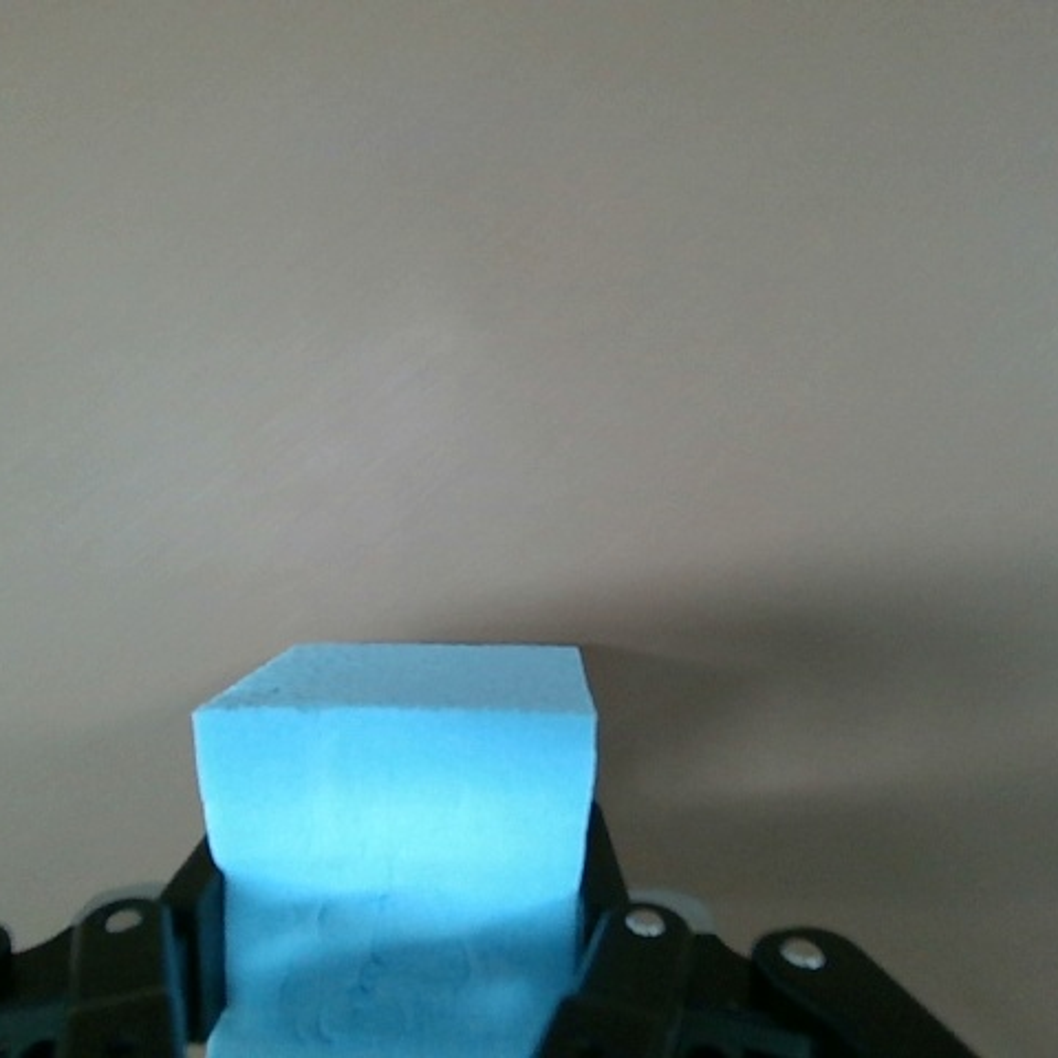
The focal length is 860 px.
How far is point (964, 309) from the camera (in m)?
0.19
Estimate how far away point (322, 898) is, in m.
0.12
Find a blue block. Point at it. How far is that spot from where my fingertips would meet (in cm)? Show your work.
Where the fingertips would meet: at (418, 843), depth ≈ 16.4 cm
Blue block: at (397, 787), depth ≈ 12.2 cm
Ahead = object depth - fingertip depth = 12.2 - 16.4 = -4.2 cm
Right of the fingertips ≈ 0.0 cm
Down from the fingertips ≈ -2.3 cm
Distance = √(ahead² + right² + down²) = √((-4.2)² + 0.0² + (-2.3)²) = 4.8 cm
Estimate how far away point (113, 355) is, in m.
0.21
